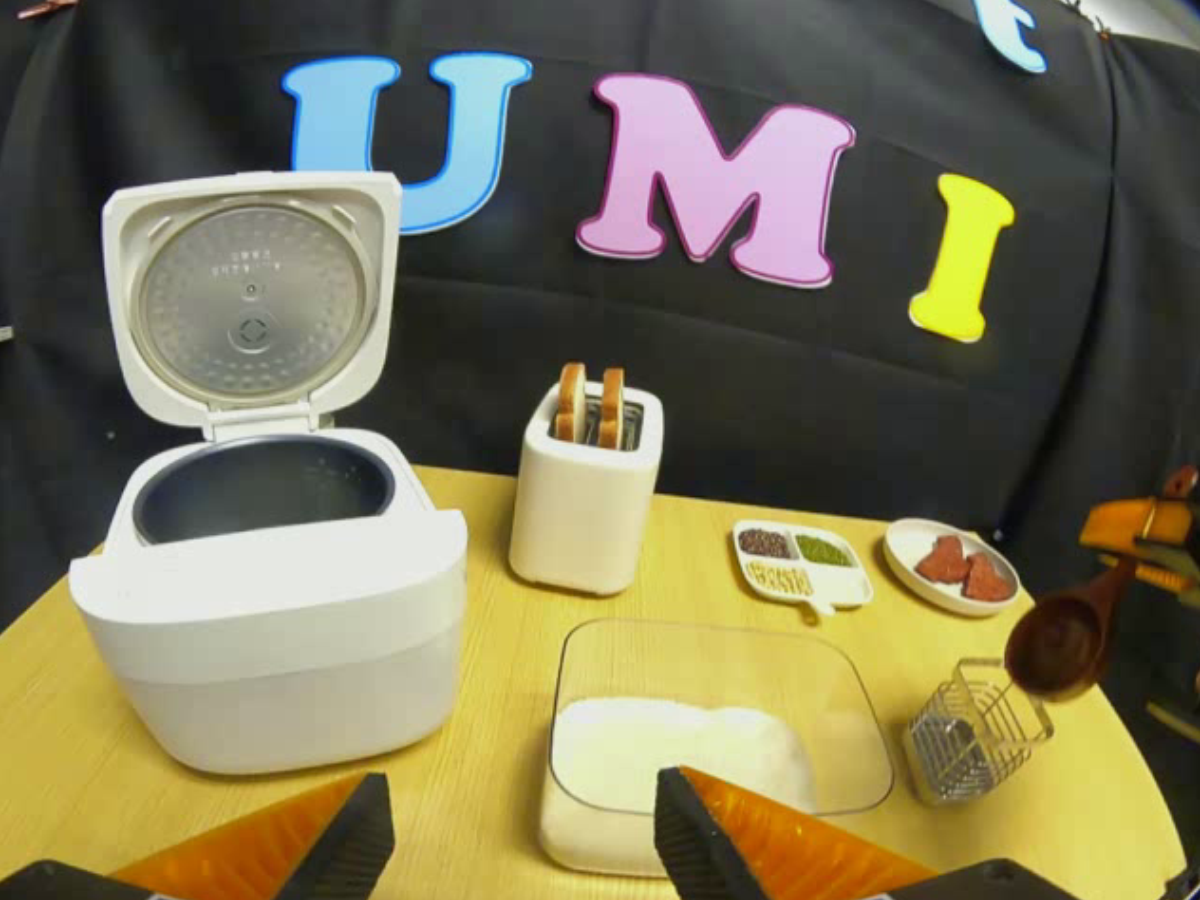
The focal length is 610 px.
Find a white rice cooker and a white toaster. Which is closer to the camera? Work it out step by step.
White rice cooker: pixel (268, 621), depth ~ 27.3 cm
White toaster: pixel (589, 487), depth ~ 51.7 cm
Depths: 27.3 < 51.7
Answer: white rice cooker
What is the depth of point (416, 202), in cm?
67.5
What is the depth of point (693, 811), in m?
0.119
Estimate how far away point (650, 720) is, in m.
0.401
